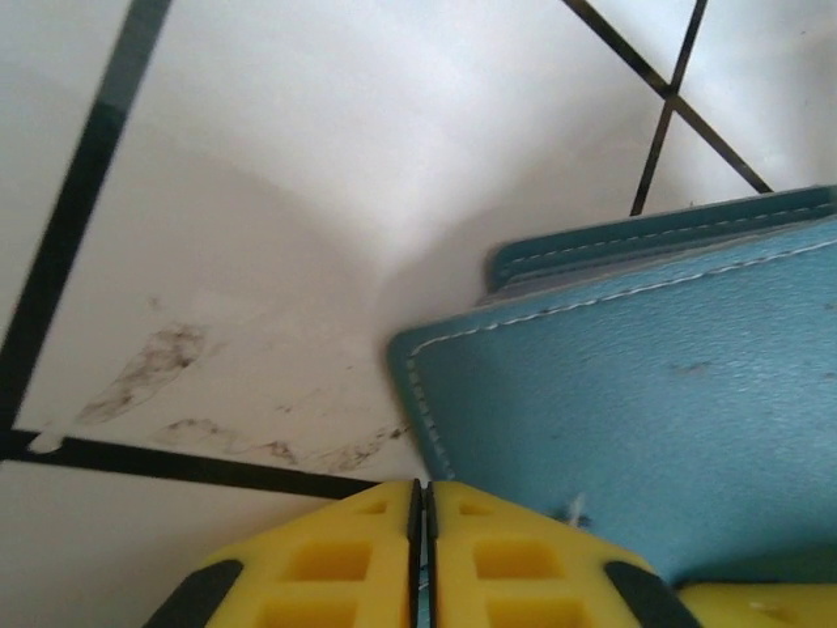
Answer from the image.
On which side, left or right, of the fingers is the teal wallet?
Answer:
right
